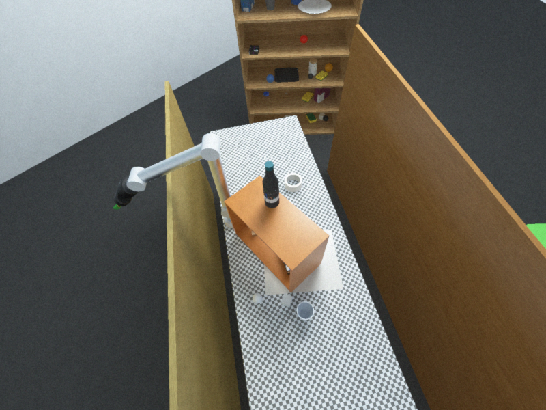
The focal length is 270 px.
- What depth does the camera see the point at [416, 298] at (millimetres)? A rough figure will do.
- About 1401mm.
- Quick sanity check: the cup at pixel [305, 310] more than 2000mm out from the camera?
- Nope.
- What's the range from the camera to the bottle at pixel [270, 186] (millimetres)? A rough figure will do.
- About 978mm.
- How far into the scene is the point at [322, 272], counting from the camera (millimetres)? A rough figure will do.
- About 1247mm.
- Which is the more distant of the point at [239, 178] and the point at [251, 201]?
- The point at [239, 178].
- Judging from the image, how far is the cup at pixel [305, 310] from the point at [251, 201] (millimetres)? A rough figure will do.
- About 515mm.
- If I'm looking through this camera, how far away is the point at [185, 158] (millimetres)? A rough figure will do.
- About 968mm.
